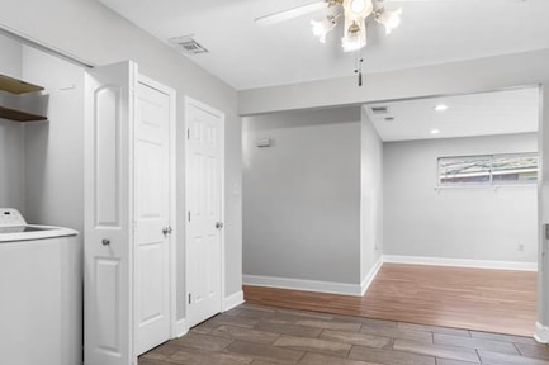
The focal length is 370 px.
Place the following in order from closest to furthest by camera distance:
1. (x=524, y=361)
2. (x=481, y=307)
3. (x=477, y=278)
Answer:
(x=524, y=361)
(x=481, y=307)
(x=477, y=278)

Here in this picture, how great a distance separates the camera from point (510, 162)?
719cm

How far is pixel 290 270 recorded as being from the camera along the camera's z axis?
17.2ft

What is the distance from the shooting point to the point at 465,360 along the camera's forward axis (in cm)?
282

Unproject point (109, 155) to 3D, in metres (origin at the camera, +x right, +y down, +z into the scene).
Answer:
(-1.09, -0.18, 2.38)

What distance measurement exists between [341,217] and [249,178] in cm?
152

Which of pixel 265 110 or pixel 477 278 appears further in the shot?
pixel 477 278

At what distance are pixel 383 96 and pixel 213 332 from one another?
2.87m

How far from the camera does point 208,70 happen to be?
3.89 m

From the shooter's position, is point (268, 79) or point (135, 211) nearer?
point (135, 211)

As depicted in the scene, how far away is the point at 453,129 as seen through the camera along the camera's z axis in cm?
674

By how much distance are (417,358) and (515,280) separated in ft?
13.5

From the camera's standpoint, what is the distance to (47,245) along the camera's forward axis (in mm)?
2188

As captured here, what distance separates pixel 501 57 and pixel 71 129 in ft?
12.2

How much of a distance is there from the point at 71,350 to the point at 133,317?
526 millimetres

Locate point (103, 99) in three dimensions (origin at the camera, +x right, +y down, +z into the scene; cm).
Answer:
(-114, -55, 243)

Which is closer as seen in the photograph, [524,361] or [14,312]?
[14,312]

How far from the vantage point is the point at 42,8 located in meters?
2.15

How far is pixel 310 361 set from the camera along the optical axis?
2699 mm

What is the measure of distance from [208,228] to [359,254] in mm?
2150

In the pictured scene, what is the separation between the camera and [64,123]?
8.96 ft

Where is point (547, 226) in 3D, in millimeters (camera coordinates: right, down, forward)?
(2373, 397, 3360)

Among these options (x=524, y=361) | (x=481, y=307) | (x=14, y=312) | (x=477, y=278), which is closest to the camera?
(x=14, y=312)
